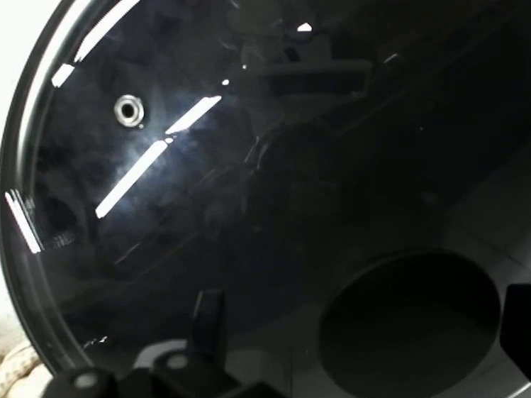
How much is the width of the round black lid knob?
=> roughly 5.7 centimetres
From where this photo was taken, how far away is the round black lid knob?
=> roughly 15.8 centimetres
